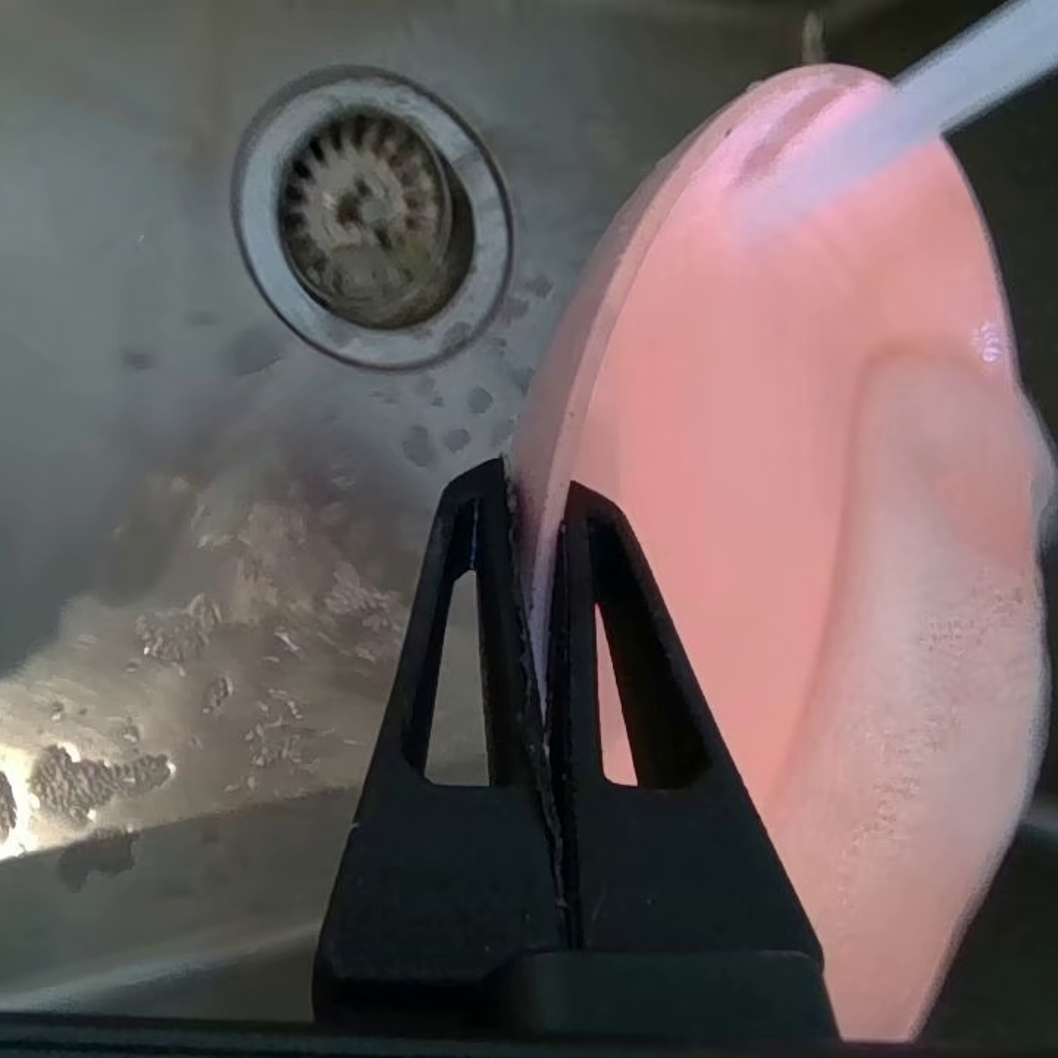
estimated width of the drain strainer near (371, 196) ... 0.110 m
